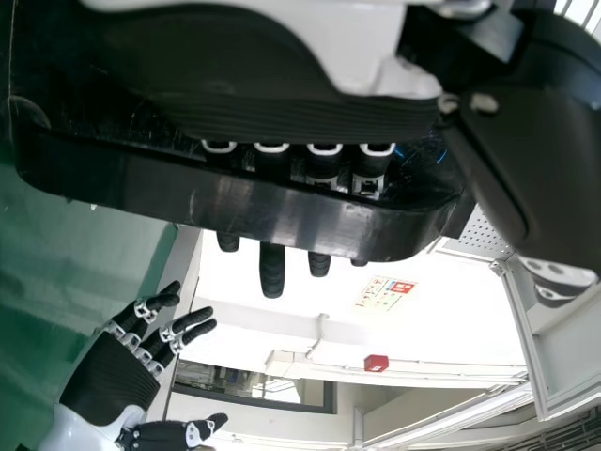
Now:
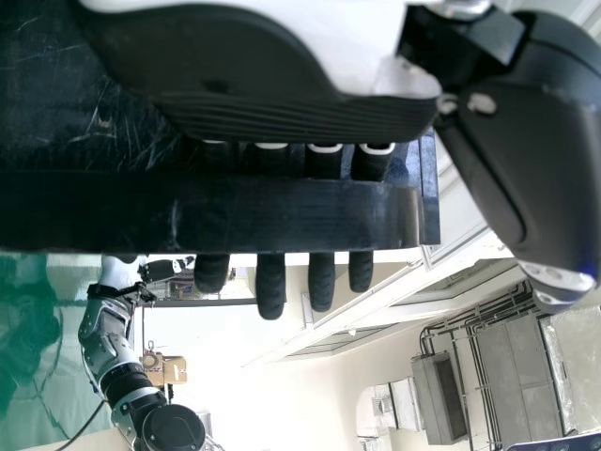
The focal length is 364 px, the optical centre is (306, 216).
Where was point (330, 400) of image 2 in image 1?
out of view
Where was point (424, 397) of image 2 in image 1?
out of view
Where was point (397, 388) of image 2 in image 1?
out of view
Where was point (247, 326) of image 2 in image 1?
[288, 433]
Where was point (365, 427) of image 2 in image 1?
out of view
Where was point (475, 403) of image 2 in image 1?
out of view
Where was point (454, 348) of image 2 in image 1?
out of view
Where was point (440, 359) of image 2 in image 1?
out of view
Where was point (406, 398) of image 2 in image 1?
out of view
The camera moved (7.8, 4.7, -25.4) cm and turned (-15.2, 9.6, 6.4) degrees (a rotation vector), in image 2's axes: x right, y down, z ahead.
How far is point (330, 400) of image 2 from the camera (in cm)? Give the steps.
Match in image 1: out of view, so can't triangulate
Depth by eye: about 466.9 cm
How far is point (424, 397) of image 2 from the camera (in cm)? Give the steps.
Match in image 1: out of view, so can't triangulate
Depth by eye: about 348.1 cm
